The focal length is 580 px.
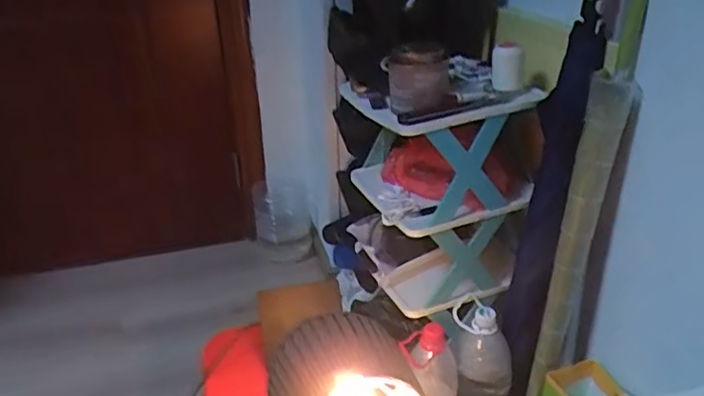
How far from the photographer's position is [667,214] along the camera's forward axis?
0.75 meters

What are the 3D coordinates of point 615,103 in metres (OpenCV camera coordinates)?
(0.344, -0.124, 0.751)

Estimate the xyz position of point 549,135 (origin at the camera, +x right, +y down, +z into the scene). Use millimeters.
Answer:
(287, -91, 835)

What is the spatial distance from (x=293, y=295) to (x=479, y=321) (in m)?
0.29

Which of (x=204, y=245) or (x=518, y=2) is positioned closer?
(x=518, y=2)

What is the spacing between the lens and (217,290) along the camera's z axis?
55.08 inches

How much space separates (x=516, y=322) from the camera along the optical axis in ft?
3.01

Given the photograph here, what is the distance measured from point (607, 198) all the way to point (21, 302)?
1232 mm

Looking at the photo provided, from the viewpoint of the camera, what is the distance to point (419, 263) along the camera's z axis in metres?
1.00

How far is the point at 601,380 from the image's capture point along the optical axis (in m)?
0.90

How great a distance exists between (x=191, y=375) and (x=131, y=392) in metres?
0.12

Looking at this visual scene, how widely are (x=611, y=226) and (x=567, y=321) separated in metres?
0.17

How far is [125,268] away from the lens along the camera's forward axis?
1.40 m

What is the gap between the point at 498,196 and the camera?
870 millimetres

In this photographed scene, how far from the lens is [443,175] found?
0.88 m

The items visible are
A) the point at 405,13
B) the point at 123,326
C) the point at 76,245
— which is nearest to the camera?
the point at 405,13

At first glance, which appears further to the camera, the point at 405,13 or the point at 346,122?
the point at 346,122

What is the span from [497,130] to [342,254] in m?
0.57

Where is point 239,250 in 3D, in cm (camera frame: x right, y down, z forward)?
(-29.2, 13.7, 148.9)

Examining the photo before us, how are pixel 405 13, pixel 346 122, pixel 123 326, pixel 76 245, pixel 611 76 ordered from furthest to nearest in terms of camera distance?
1. pixel 76 245
2. pixel 123 326
3. pixel 346 122
4. pixel 405 13
5. pixel 611 76

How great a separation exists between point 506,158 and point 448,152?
0.09 m

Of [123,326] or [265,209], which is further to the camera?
[265,209]

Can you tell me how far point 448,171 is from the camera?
86.3 centimetres
